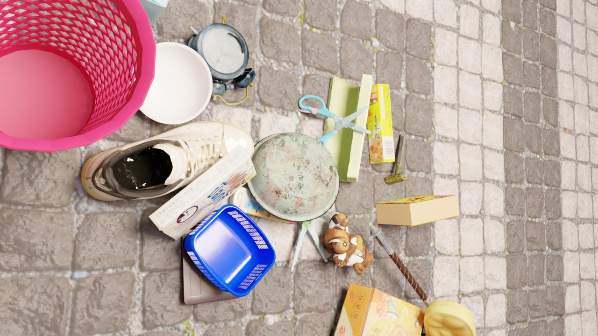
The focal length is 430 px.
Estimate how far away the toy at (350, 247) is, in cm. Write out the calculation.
Edge pixels: (329, 222), (364, 272)
Physical span ≈ 10.4 cm
Apparent span = √((364 − 329)² + (272 − 222)²) = 61 px
Depth = focal length × physical span ÷ apparent span = 430 × 10.4 ÷ 61 = 73.3 cm
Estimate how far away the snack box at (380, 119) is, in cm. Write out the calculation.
Edge pixels: (376, 83), (382, 163)
Physical span ≈ 15.1 cm
Apparent span = √((382 − 376)² + (163 − 83)²) = 80 px
Depth = focal length × physical span ÷ apparent span = 430 × 15.1 ÷ 80 = 81.2 cm
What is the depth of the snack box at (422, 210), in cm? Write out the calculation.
Edge pixels: (376, 217), (458, 203)
Physical span ≈ 15.7 cm
Apparent span = √((458 − 376)² + (217 − 203)²) = 83 px
Depth = focal length × physical span ÷ apparent span = 430 × 15.7 ÷ 83 = 81.3 cm
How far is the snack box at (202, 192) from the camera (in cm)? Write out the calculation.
Edge pixels: (158, 229), (251, 156)
Physical span ≈ 16.1 cm
Apparent span = √((251 − 158)² + (229 − 156)²) = 118 px
Depth = focal length × physical span ÷ apparent span = 430 × 16.1 ÷ 118 = 58.7 cm
